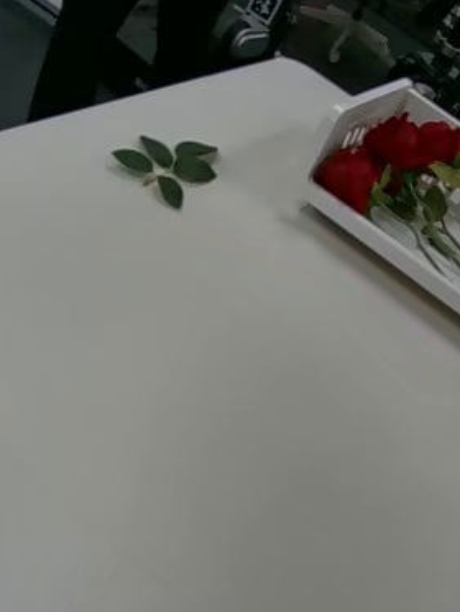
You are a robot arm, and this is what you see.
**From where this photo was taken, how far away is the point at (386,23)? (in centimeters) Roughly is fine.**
Approximately 401 cm.

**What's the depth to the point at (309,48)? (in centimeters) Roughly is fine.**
Approximately 350 cm.

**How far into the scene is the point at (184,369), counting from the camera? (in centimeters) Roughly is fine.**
Approximately 52 cm.

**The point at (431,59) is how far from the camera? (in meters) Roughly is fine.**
Approximately 1.23 m.

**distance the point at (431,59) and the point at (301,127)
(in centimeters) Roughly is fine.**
Approximately 47 cm.

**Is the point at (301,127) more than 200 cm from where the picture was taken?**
No.

